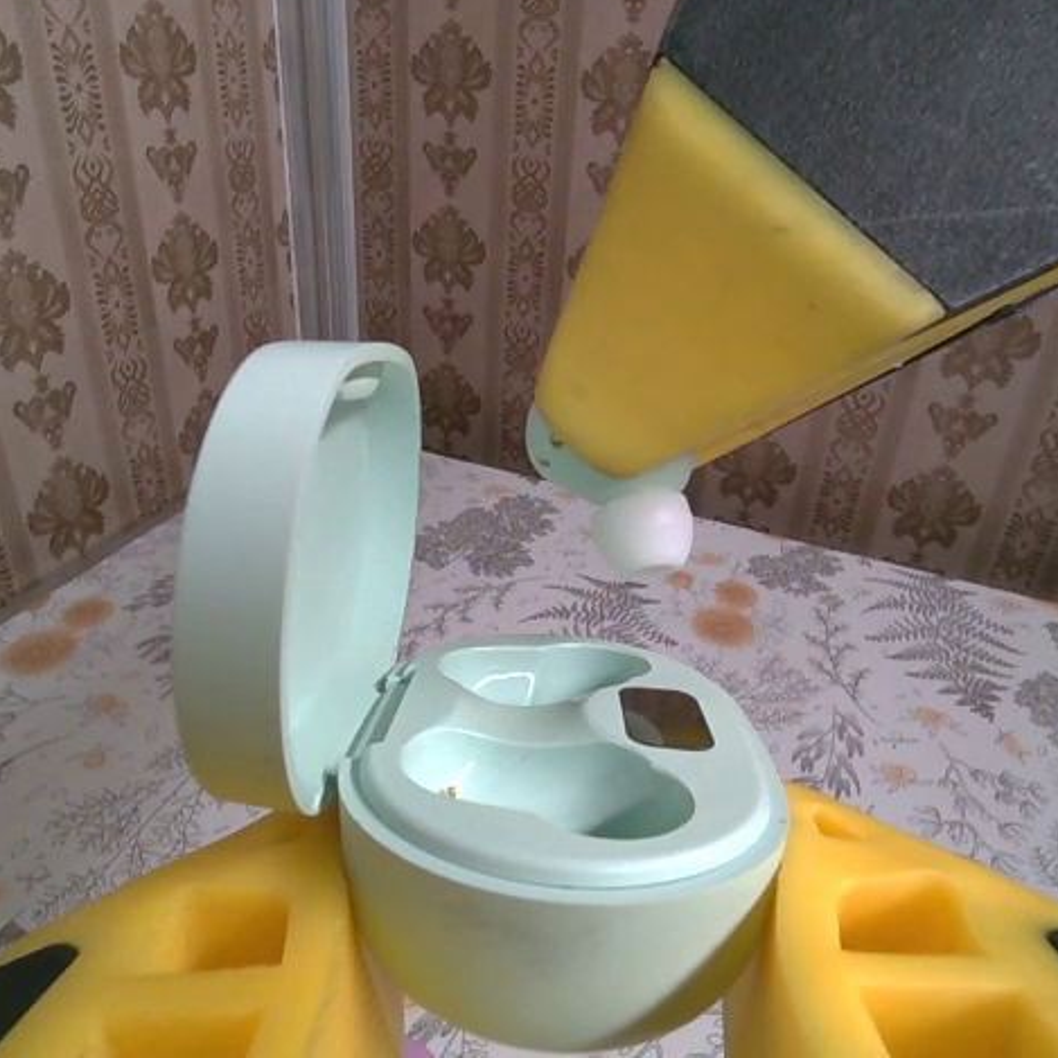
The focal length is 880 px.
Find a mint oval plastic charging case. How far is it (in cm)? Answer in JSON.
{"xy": [562, 804], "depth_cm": 7.9}
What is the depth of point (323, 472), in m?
0.090
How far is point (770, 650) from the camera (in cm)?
54.6
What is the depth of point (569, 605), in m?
0.574
